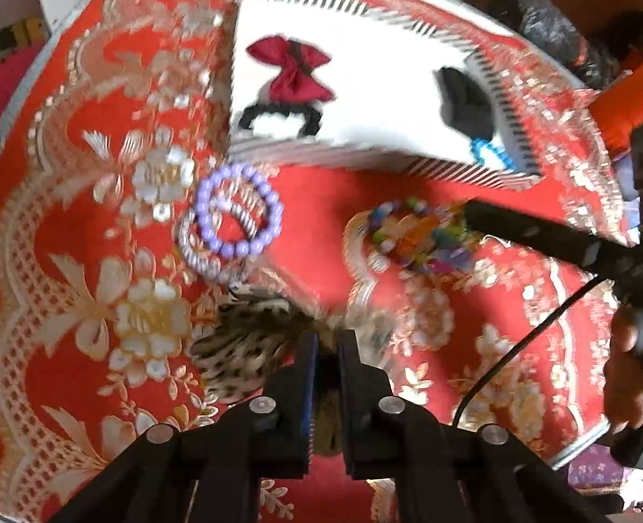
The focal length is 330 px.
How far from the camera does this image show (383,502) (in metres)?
0.19

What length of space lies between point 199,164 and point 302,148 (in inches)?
3.05

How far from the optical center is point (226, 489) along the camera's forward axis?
2.02 inches

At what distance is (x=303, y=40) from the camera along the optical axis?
29.9 cm

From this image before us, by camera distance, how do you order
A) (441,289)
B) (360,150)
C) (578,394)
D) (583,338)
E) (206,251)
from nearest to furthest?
(206,251) < (360,150) < (441,289) < (578,394) < (583,338)

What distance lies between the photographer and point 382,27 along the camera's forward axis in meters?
0.34

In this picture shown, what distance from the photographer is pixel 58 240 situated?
0.18m

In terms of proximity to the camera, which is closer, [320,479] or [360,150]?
[320,479]

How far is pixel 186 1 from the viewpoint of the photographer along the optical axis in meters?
0.28

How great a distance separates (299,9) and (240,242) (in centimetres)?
29.4

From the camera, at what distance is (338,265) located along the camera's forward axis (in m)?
0.24

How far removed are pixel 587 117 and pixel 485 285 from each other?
480mm

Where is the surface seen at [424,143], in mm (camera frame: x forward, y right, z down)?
(302, 101, -116)

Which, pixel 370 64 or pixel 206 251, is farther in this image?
pixel 370 64

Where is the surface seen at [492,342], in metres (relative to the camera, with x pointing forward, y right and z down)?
(0.262, 0.152, 0.073)

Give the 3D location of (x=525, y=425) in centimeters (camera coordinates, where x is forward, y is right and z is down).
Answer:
(24.9, 19.6, 16.0)

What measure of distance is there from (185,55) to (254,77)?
76 millimetres

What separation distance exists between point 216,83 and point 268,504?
329 mm

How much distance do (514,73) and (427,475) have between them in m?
0.64

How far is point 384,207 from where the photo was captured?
259 millimetres

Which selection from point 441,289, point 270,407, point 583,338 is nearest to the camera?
point 270,407

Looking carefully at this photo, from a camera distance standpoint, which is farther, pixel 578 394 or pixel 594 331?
pixel 594 331

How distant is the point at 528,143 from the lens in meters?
0.32
